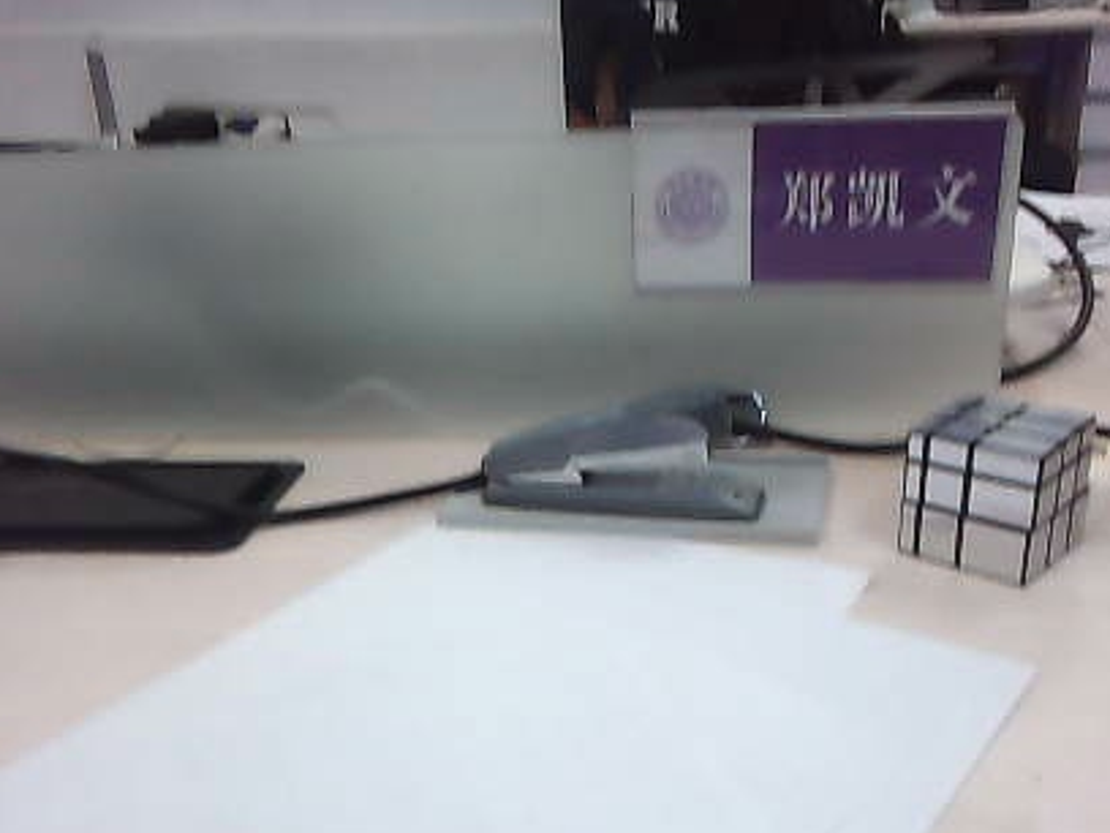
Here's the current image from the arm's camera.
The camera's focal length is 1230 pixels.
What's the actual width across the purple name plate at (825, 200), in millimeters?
Probably around 81 mm.
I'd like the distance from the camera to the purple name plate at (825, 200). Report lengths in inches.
It's 23.8 in away.
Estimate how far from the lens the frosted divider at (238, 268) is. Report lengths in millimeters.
Looks like 674 mm.
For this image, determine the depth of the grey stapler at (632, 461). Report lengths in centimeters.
Around 57.3 cm.
